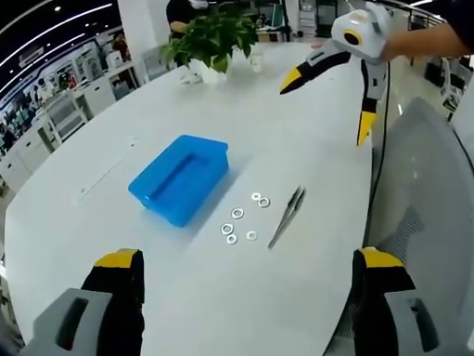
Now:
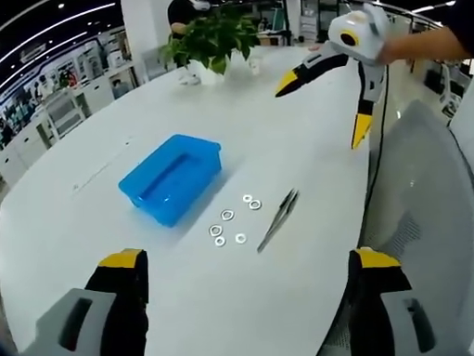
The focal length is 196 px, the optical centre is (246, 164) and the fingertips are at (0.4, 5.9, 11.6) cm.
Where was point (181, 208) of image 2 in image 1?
[191, 208]
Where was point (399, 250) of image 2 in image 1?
[403, 242]
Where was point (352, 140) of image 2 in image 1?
[358, 138]
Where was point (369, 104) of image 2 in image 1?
[373, 102]
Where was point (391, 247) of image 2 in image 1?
[396, 240]
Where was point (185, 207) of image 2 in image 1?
[195, 207]
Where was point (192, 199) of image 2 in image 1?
[202, 199]
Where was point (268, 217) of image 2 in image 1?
[277, 214]
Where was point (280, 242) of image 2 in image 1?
[289, 239]
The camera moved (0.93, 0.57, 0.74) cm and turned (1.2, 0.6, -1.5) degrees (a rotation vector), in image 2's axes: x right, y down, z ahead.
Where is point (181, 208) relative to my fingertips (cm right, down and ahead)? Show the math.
Same point in image 1: (191, 208)
Lens distortion: small
Corrected for the turn = (191, 208) rotated by (-1.2, -0.6, 1.5) degrees = (187, 211)
Shift in x = 187 − 181 = 6 px, too small to triangulate
Depth ≈ 29.4 cm
Right of the camera ≈ -10.3 cm
Down from the camera ≈ 7.0 cm
From the fingertips = (right, down, depth) − fingertips = (-10.3, 7.0, 29.4) − (0.4, 5.9, 11.6) = (-10.7, 1.1, 17.8) cm
If I closed now, would that point be between the fingertips? no
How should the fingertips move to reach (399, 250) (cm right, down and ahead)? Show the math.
Same point in image 1: (403, 242)
Lens distortion: too large to triangulate
Depth ≈ 18.6 cm
Right of the camera ≈ 20.9 cm
Down from the camera ≈ 11.7 cm
From the fingertips = (right, down, depth) − fingertips = (20.9, 11.7, 18.6) − (0.4, 5.9, 11.6) = (20.5, 5.8, 7.0) cm
If I closed now, would that point be between the fingertips? no
